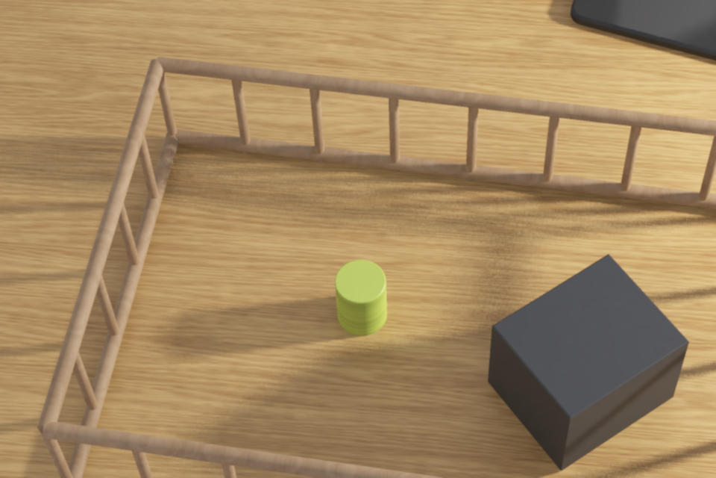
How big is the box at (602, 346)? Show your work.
Actual span: about 10.3 cm
Edge pixels: (511, 409), (659, 309)
Apparent span = sqrt((659 - 511)^2 + (409 - 309)^2) = 179 px
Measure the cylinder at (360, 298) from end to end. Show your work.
Actual span: about 4.7 cm
Edge pixels: (359, 260), (362, 335)
Apparent span = sqrt((362 - 359)^2 + (335 - 260)^2) = 75 px
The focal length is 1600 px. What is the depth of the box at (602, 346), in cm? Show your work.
Depth = focal length * actual span / apparent span = 1600 * 10.3 / 179 = 92.1 cm
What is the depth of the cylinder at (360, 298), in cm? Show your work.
Depth = focal length * actual span / apparent span = 1600 * 4.7 / 75 = 100.3 cm
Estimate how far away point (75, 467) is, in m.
0.896
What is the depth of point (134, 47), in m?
1.076
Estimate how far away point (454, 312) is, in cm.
95.5
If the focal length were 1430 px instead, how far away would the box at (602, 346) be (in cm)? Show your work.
Depth = focal length * actual span / apparent span = 1430 * 10.3 / 179 = 82.3 cm
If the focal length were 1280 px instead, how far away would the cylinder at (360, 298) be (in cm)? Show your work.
Depth = focal length * actual span / apparent span = 1280 * 4.7 / 75 = 80.2 cm
